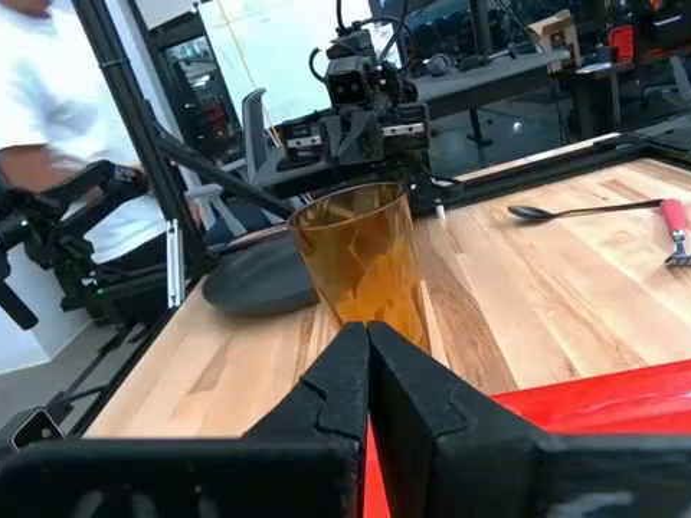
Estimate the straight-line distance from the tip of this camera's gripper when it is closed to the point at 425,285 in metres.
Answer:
0.45

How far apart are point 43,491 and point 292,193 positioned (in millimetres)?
1175

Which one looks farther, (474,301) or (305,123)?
(305,123)

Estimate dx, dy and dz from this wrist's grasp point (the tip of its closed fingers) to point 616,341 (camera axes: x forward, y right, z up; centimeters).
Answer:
(26.0, 20.5, -4.6)

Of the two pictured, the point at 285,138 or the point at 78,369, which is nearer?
the point at 285,138

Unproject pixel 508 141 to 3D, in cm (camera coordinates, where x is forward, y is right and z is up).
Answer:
(366.2, 126.0, 90.9)

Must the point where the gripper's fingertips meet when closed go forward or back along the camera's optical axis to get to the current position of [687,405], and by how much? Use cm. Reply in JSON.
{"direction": "forward", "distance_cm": 18.2}

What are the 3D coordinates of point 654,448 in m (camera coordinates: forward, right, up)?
(0.036, 0.023, -0.014)

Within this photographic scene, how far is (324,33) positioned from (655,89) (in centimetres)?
250.4

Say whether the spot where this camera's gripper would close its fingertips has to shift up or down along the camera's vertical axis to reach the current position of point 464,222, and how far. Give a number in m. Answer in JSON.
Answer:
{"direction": "up", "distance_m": 0.073}

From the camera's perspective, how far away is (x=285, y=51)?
10.864ft

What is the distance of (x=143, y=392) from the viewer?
0.50 metres

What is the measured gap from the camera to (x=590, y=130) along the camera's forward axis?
2.78 metres

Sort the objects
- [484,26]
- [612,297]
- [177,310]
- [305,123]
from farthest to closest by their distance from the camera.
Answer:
[484,26] → [177,310] → [305,123] → [612,297]

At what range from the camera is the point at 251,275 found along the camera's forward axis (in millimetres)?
719

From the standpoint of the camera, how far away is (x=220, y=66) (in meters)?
3.30

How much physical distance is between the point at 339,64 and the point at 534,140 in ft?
11.08

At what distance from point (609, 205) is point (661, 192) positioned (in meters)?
0.06

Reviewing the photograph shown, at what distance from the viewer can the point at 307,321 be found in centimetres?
54.4

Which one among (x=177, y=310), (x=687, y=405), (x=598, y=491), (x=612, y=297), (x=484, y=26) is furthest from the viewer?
(x=484, y=26)

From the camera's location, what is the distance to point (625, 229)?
1.753 feet

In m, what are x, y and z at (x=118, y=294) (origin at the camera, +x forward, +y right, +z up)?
(0.847, -0.422, -0.066)

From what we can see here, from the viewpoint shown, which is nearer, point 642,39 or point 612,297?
point 612,297

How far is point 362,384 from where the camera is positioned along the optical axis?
0.240 ft

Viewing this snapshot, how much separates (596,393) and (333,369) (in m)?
0.28

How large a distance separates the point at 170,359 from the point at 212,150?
344.1cm

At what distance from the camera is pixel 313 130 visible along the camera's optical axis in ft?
1.93
